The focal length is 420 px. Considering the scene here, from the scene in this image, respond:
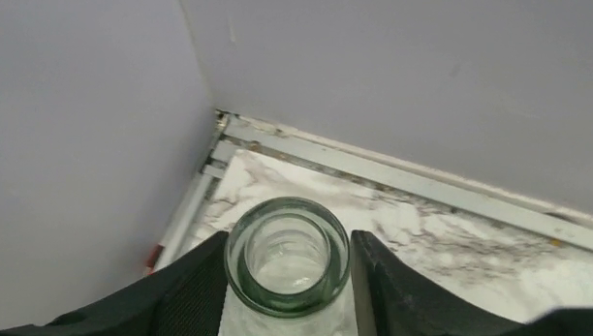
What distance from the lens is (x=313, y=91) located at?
370 millimetres

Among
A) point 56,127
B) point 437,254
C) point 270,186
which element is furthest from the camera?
point 270,186

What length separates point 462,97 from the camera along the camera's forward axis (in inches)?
12.17

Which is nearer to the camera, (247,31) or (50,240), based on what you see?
(50,240)

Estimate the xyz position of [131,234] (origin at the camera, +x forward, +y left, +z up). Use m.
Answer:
(0.354, 0.139, -0.056)

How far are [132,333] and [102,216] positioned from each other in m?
0.271

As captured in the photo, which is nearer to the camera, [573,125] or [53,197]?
[53,197]

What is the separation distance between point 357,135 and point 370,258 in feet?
0.978

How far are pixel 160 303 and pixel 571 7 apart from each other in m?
0.252

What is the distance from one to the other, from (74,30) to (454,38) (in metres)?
0.227

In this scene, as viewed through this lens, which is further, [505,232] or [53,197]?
[505,232]

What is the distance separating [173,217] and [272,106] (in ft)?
0.471

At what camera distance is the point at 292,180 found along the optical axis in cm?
39.4

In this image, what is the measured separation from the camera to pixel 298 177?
39.5 centimetres

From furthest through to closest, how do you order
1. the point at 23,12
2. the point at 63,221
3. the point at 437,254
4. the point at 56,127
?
the point at 437,254 > the point at 63,221 > the point at 56,127 > the point at 23,12

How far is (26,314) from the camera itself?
0.852ft

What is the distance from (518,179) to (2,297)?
0.394 metres

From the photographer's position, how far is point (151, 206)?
1.230 feet

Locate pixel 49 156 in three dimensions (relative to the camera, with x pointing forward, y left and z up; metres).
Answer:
(0.246, 0.143, 0.006)

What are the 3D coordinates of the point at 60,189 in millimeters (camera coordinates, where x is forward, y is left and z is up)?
(261, 145, -13)

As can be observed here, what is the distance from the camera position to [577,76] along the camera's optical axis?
0.847ft

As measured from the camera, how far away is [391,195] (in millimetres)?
387

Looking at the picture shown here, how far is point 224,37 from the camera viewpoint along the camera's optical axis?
34.9 cm
